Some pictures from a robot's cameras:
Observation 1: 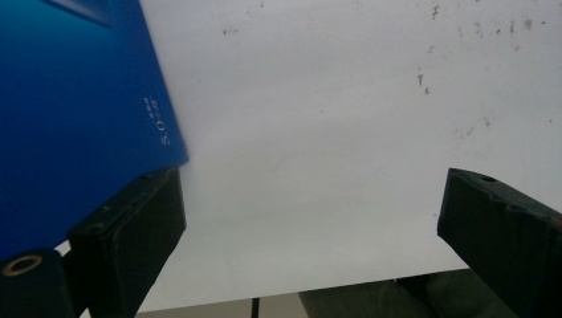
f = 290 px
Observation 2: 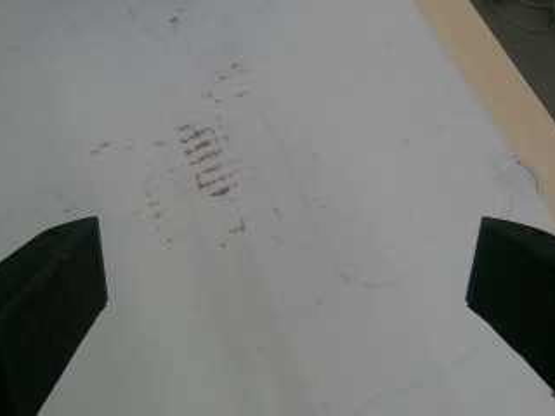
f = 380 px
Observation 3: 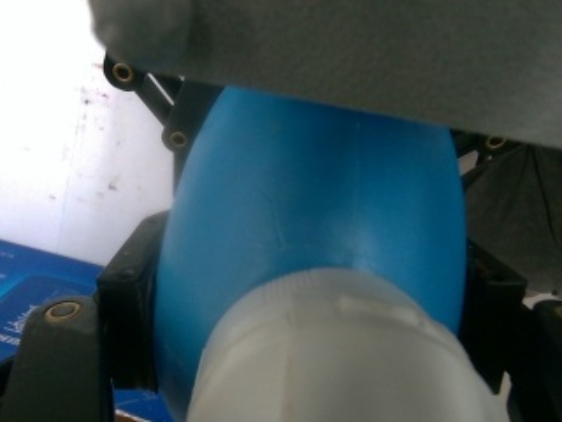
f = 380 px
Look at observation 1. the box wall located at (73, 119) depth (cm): 12.2
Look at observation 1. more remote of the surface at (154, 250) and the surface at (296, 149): surface at (296, 149)
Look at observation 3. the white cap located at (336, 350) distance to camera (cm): 4.8
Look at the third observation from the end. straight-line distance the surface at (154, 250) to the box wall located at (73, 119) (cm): 8.4
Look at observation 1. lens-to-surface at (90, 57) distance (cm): 14.0
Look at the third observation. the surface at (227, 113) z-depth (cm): 7.6
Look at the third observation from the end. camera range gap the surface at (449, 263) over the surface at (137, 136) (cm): 7.4
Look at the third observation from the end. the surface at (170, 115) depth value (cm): 21.3
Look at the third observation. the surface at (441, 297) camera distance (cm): 7.3
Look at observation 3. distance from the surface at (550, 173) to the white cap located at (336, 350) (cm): 49.3
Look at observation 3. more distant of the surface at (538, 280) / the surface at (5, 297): surface at (538, 280)
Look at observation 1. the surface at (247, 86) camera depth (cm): 21.5
